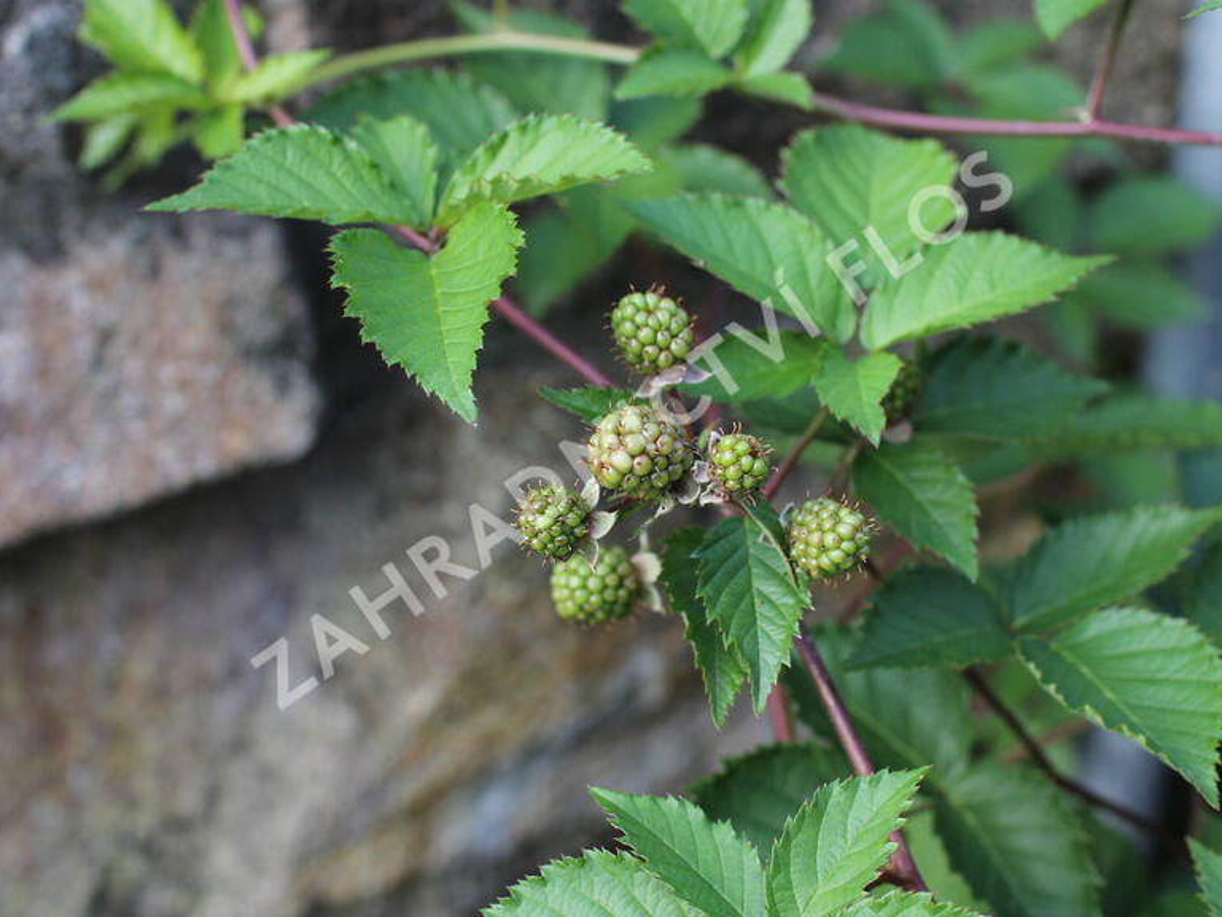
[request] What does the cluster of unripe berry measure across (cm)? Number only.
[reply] 5.6
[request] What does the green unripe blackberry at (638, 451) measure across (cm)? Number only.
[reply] 1.4
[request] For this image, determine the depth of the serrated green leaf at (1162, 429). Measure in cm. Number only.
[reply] 32.4
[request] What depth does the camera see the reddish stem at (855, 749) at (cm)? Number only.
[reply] 24.6
